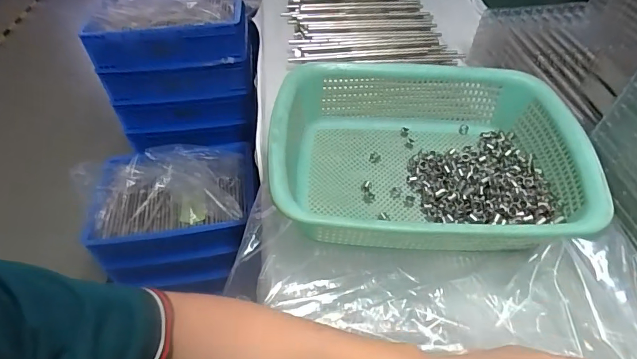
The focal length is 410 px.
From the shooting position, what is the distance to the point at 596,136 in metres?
0.38

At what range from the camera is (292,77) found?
44.8cm

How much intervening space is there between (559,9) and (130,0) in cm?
95.2

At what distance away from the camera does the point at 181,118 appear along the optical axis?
1.20 m

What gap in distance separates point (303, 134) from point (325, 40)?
265mm

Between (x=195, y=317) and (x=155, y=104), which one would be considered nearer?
(x=195, y=317)

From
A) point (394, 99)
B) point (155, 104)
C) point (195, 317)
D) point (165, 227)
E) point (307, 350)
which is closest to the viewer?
point (307, 350)

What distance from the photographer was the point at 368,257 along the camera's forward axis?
387 millimetres

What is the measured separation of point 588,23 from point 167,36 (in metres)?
0.92

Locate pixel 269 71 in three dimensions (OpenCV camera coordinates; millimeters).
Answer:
(-76, -170, 638)

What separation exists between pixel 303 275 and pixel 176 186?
0.78m

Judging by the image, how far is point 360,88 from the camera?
47.6 cm

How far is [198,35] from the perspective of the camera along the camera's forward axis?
104.8cm

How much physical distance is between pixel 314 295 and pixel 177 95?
94.8 centimetres

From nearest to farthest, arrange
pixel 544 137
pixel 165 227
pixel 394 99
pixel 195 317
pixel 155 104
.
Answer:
pixel 195 317
pixel 544 137
pixel 394 99
pixel 165 227
pixel 155 104

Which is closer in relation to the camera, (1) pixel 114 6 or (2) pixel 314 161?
(2) pixel 314 161

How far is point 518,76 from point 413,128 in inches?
4.99

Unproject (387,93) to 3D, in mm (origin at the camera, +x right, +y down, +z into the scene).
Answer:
(82, -102, 484)

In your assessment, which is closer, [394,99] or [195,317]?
[195,317]

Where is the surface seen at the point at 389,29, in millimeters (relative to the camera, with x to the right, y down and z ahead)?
(120, -253, 687)

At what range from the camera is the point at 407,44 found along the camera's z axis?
2.156 ft

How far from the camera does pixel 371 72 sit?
46.9cm

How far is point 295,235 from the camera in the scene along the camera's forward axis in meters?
0.40
